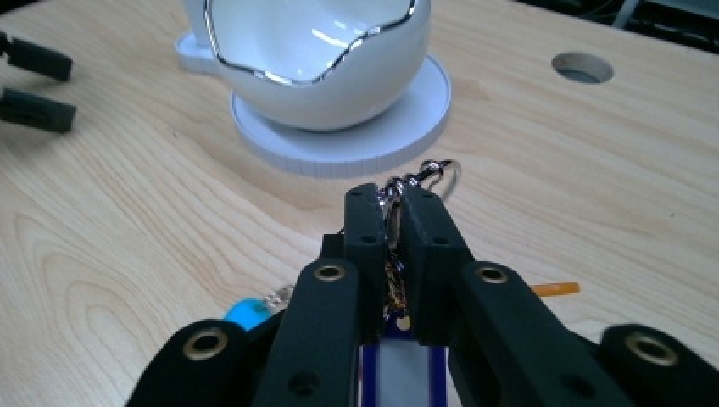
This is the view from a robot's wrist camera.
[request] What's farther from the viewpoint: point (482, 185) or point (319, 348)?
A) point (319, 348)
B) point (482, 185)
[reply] B)
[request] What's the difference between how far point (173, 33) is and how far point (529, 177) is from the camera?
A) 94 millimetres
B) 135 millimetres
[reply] B)
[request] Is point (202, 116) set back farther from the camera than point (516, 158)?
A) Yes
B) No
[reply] A)
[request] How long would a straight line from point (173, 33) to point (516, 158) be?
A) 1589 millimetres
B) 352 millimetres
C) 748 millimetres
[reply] B)
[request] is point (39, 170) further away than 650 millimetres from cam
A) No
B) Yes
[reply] A)
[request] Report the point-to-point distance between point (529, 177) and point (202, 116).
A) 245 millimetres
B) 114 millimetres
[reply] A)
